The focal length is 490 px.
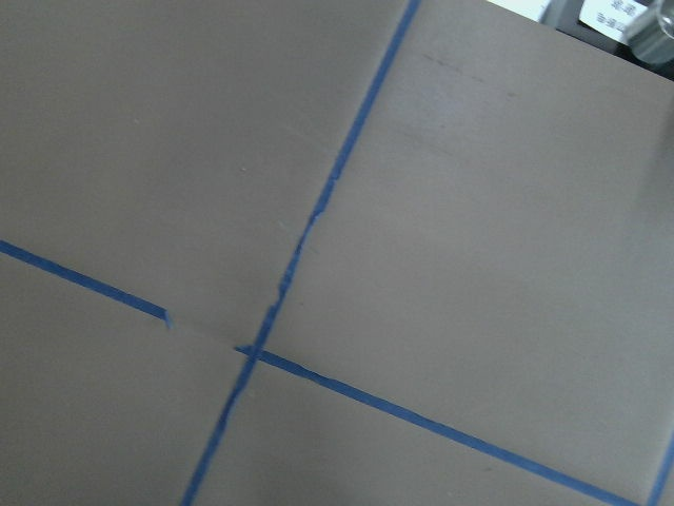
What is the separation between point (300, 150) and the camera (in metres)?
0.461

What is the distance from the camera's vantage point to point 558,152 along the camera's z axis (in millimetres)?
472

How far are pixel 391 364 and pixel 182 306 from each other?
199mm

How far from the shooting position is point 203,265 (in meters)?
0.450

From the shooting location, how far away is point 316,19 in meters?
0.469

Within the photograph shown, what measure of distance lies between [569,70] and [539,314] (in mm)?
241

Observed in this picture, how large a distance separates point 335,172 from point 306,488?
0.291 m

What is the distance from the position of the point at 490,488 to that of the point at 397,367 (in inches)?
5.52

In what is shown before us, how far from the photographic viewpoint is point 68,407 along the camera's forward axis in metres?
0.436

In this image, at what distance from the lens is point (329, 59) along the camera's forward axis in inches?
18.40

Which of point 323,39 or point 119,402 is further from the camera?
point 323,39

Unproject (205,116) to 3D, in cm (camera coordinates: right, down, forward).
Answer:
(-12.5, -12.7, 45.8)

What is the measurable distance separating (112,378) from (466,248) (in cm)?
34.7

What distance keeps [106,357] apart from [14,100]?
0.834 feet

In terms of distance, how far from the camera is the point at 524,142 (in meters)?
0.471

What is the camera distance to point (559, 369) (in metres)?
0.459

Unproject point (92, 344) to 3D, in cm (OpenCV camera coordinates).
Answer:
(-22.3, 8.4, 44.0)

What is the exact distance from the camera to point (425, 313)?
0.457 meters

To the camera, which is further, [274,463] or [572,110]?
[572,110]

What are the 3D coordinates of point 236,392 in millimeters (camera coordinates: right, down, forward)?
(-93, 129, 443)

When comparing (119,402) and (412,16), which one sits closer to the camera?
(119,402)
